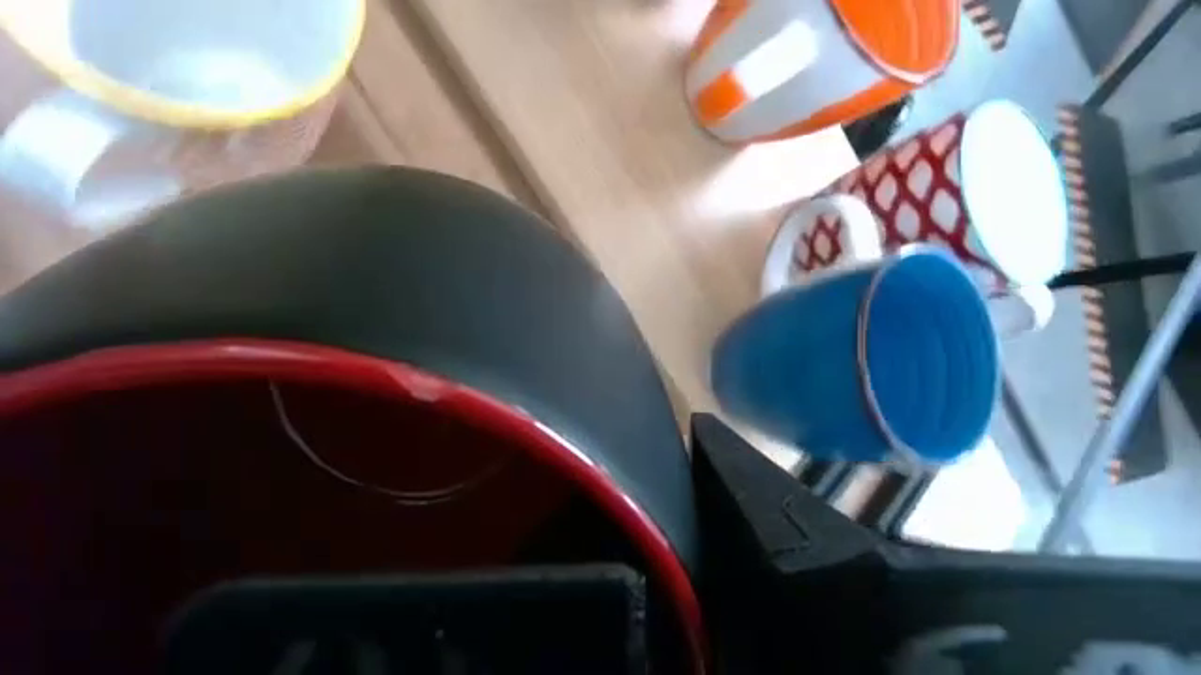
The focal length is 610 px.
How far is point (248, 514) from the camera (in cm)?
12.4
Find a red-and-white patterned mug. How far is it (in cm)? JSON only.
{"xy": [961, 190], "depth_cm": 24.8}
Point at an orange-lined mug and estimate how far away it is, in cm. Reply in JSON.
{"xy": [802, 64], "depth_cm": 26.1}
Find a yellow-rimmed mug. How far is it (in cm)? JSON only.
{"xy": [169, 96], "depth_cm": 16.9}
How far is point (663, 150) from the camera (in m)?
0.311
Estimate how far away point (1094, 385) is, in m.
2.323
